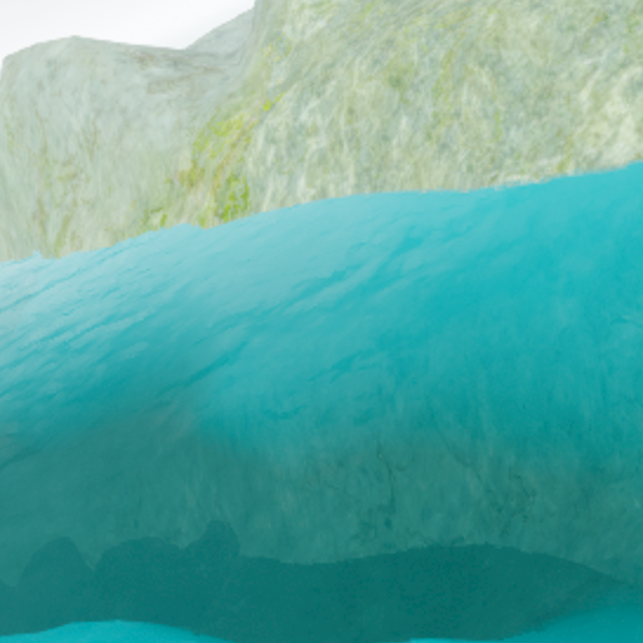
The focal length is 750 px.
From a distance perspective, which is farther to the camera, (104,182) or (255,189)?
(104,182)

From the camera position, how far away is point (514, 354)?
55.6ft

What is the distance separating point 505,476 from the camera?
17.4 meters

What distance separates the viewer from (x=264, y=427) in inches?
876

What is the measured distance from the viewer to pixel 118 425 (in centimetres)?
2971

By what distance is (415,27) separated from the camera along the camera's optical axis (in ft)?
74.1

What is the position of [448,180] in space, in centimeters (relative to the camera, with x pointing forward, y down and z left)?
(2017, -390, -349)

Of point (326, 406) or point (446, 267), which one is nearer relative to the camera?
point (446, 267)

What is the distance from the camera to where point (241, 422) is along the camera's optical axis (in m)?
23.0

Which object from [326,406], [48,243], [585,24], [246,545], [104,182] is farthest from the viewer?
[48,243]

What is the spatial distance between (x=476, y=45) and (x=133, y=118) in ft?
60.0

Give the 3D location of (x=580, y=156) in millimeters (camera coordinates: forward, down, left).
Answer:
(16993, -3919, -6199)

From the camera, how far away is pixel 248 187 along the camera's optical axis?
2748 cm

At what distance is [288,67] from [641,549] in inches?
862

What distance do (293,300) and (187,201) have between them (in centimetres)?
902

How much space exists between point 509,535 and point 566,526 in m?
1.77

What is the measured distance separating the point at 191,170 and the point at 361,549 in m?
17.0

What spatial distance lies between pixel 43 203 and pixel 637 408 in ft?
102

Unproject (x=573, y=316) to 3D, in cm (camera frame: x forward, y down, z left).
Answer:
(1578, -10, -541)

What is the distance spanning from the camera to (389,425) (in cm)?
1997

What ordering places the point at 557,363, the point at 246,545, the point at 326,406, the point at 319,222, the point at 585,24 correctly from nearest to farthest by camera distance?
the point at 557,363 < the point at 585,24 < the point at 326,406 < the point at 246,545 < the point at 319,222

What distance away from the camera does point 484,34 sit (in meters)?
20.1

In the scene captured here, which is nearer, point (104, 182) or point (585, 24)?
point (585, 24)
